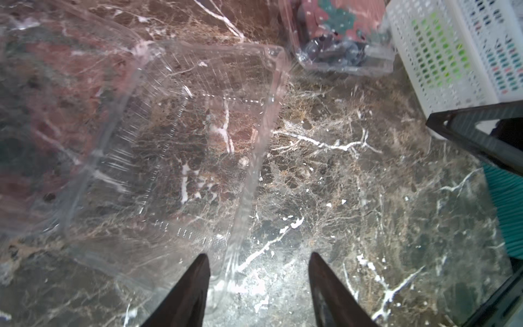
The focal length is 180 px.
> gripper pushed 0.3 metres where it points... still short of the container at (340, 36)? Return a boolean.
False
> From the camera's perspective on the wrist, up or down to point at the white basket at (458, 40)?
Up.
> need to line up on the container at (340, 36), how much each way
Round it.
Right 0.10 metres, up 0.11 metres.
> Would the gripper have to move left or right to meet the white basket?
Right.
